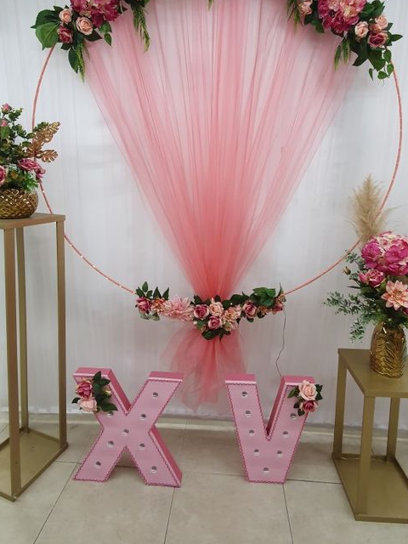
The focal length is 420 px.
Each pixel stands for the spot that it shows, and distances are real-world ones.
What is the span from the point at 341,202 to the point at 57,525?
1.69 meters

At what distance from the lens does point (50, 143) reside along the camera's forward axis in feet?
6.19

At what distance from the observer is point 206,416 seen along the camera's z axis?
2.24m

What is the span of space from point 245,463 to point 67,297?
1099 millimetres

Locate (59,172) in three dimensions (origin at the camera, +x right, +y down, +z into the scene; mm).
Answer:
(-681, -470, 1935)

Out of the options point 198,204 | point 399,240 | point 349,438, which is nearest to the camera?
point 399,240

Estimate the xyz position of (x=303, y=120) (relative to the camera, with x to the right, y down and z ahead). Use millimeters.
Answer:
(427, -656, 1728)

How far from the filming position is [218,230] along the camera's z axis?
1.83m

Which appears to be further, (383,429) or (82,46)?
(383,429)

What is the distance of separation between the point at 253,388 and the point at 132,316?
2.28 ft

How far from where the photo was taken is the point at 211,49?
1.68 m

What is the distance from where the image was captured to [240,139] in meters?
1.74

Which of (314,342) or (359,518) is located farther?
(314,342)

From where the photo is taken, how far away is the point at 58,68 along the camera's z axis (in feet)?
5.91

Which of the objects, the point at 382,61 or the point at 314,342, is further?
the point at 314,342

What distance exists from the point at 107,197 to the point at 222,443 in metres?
1.27

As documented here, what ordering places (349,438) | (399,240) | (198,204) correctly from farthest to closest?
1. (349,438)
2. (198,204)
3. (399,240)

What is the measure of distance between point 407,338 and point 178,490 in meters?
1.22

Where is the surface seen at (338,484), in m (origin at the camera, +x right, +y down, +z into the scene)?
(0.56, 0.87, 1.86)

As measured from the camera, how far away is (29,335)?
7.14ft

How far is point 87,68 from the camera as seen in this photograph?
175 centimetres

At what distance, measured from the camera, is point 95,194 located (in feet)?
6.39

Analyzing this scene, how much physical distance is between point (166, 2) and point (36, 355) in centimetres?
179
